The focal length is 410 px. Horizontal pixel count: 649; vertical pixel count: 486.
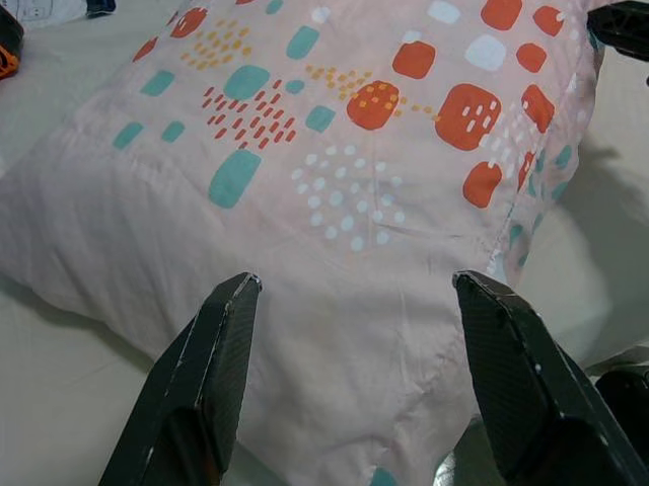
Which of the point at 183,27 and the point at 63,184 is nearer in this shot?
the point at 63,184

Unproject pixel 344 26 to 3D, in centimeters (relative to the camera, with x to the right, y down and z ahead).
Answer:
(1.1, -14.2, 27.4)

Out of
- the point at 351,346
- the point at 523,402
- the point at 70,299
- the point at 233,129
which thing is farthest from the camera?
the point at 70,299

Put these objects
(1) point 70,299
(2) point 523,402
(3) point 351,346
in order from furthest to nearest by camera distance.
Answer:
1. (1) point 70,299
2. (3) point 351,346
3. (2) point 523,402

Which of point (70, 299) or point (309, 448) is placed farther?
point (70, 299)

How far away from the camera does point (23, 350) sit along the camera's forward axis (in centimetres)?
31.8

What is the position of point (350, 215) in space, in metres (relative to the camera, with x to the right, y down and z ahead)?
(0.012, -0.014, 0.223)

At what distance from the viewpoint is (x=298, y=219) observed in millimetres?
224

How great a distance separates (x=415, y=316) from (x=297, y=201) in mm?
87

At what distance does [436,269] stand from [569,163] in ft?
0.45

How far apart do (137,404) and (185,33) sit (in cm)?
31.5

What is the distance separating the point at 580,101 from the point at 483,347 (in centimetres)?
25.9

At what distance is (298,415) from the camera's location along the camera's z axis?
0.21 meters

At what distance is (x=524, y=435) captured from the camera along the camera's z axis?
7.3 centimetres

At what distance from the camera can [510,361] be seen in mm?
80

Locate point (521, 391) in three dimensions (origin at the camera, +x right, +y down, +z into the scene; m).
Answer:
(0.035, 0.028, 0.075)

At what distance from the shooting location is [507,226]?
0.23m

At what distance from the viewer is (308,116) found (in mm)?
247

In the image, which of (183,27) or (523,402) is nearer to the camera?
(523,402)

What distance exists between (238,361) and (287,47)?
0.24 m

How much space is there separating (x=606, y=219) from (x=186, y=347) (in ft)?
1.19

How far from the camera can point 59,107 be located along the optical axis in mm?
478

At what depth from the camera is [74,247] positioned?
265 mm
